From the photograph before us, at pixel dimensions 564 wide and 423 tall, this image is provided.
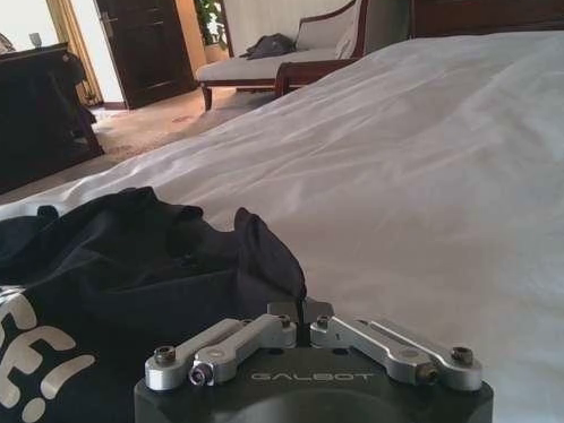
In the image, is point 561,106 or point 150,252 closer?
point 150,252

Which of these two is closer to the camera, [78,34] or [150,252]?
[150,252]

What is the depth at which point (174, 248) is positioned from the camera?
16.41 inches

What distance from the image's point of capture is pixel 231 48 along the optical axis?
4.444m

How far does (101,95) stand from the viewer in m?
4.892

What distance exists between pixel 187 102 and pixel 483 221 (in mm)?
4386

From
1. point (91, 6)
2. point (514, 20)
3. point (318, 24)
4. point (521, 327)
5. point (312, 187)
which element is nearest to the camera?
point (521, 327)

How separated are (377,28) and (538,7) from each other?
0.915m

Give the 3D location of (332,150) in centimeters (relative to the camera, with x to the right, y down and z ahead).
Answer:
(7.1, -8.6, 62.6)

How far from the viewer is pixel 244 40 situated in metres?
4.296

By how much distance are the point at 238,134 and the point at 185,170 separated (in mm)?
182

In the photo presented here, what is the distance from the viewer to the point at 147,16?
181.38 inches

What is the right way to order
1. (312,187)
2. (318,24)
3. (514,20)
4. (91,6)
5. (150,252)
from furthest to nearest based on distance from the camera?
(91,6)
(318,24)
(514,20)
(312,187)
(150,252)

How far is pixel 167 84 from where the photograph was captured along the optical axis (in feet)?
16.090

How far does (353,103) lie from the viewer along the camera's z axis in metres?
0.849

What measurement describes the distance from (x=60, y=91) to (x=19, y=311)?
3.305 meters

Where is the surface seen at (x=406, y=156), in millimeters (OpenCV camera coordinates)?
(158, -70, 568)

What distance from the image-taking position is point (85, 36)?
4.588 m

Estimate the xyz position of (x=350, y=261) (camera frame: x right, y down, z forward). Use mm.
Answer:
(61, 45, 398)

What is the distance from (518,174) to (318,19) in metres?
3.498

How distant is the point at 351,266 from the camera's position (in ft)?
1.284

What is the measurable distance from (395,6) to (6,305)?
3093 millimetres

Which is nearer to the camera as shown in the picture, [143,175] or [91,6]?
[143,175]
